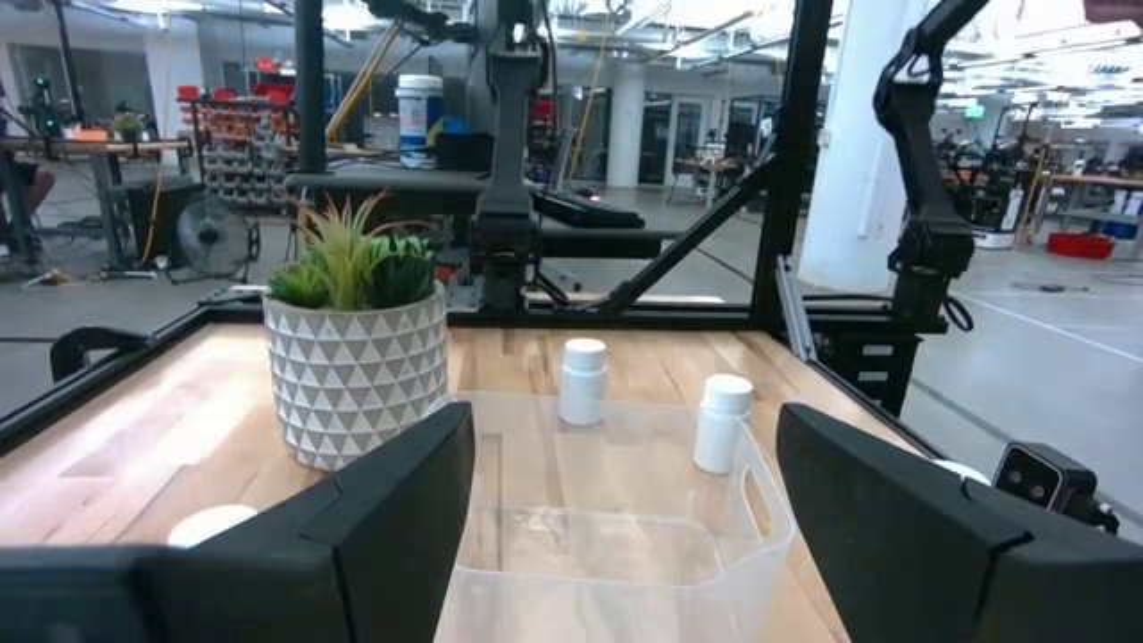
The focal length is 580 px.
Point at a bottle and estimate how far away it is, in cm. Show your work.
Location: (584, 350)
Opposite edges: (561, 381), (606, 381)
Span in pixels = 606 − 561 = 45 px
True span ≈ 3.9 cm
Distance = focal length × true span / span in pixels = 580 × 3.9 / 45 = 50.3 cm
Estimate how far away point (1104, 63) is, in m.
3.963
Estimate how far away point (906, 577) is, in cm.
7.2
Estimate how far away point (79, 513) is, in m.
0.381
